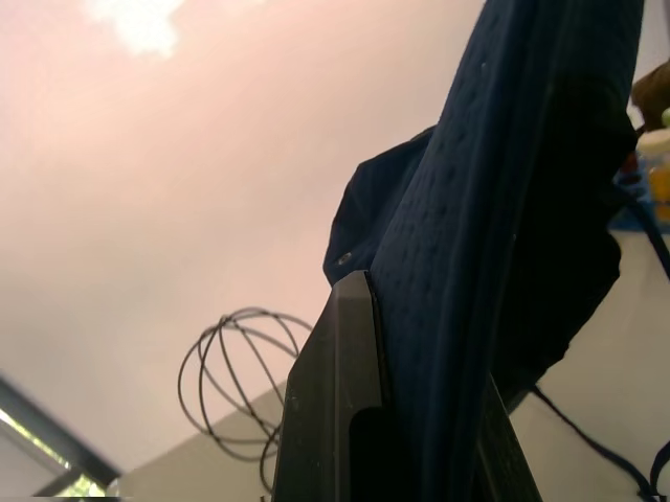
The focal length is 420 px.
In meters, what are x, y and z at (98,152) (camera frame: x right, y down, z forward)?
(-0.331, -0.141, 0.573)

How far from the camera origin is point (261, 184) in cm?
62.7

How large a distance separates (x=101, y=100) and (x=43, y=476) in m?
0.672

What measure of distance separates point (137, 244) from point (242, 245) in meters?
0.156

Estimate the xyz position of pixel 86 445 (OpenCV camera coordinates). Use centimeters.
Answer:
(-45.0, 35.0, 73.7)

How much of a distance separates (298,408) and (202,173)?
59.2 cm

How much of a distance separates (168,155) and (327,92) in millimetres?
247

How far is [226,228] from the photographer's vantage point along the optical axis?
2.097 feet

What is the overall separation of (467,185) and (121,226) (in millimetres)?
640

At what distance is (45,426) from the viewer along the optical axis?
2.311ft

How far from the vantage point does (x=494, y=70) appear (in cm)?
6.5

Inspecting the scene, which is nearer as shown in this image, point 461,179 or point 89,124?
point 461,179

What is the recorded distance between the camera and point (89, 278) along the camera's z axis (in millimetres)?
626

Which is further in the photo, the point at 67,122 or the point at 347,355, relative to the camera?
the point at 67,122

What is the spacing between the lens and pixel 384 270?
0.257ft

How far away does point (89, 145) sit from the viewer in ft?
1.863

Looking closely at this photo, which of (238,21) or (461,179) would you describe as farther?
(238,21)

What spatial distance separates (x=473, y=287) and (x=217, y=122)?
59.0cm

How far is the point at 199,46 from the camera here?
55.4 centimetres

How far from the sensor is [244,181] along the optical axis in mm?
621

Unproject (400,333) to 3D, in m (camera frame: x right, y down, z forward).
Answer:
(0.011, 0.013, 0.067)
